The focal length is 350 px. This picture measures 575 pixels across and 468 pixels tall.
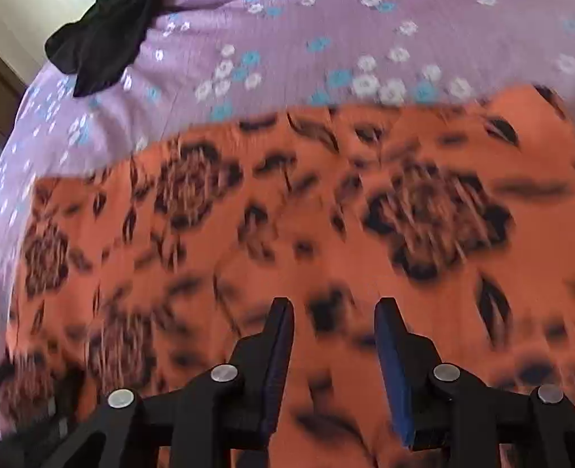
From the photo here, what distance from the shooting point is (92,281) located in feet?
0.783

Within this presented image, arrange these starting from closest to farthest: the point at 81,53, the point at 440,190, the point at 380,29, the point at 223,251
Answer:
the point at 440,190, the point at 223,251, the point at 380,29, the point at 81,53

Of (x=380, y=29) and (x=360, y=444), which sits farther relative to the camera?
(x=380, y=29)

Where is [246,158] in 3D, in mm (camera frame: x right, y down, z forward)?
(-29, -51, 234)

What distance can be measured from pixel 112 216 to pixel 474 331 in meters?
0.272

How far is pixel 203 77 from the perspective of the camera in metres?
0.348

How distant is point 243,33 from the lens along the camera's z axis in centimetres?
36.5

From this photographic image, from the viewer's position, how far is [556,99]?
16.4cm

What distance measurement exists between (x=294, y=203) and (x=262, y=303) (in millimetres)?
62

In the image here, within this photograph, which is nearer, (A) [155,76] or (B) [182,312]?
(B) [182,312]

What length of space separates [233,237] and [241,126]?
92 mm

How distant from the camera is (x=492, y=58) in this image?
0.223m

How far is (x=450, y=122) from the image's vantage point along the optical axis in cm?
19.1

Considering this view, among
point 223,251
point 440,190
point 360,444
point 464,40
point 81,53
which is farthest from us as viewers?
point 81,53

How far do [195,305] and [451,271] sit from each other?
0.138m

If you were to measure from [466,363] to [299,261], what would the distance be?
9.8cm

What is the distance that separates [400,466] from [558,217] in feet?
0.451

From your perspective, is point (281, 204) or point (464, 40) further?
point (464, 40)

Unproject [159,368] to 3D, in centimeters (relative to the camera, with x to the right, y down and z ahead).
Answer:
(-7.5, 7.6, 17.9)

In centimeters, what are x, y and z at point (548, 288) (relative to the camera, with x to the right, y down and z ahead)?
(11.5, 2.7, 12.2)

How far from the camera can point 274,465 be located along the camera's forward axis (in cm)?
13.1

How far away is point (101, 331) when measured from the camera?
213 millimetres

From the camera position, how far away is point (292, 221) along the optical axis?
0.197 metres
